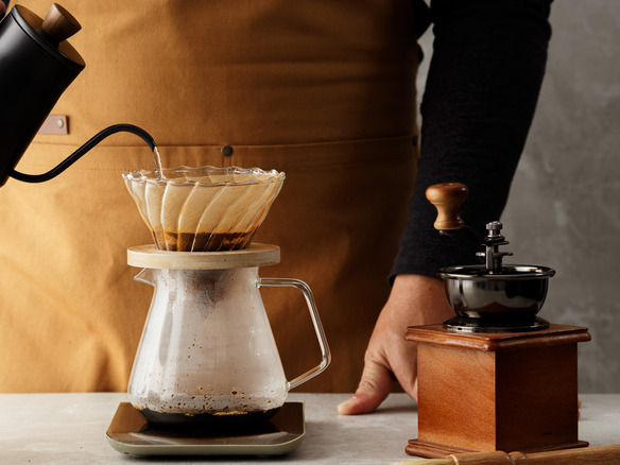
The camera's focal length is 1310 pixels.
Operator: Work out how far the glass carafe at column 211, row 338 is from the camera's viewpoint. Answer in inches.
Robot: Approximately 37.2 inches
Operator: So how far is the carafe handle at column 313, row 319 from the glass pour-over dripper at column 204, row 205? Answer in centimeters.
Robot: Approximately 13.1 centimeters
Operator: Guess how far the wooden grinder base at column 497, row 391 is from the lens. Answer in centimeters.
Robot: Approximately 89.9 centimeters
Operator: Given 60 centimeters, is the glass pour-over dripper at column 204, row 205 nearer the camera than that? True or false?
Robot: False
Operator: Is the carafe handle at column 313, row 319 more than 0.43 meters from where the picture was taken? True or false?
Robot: True
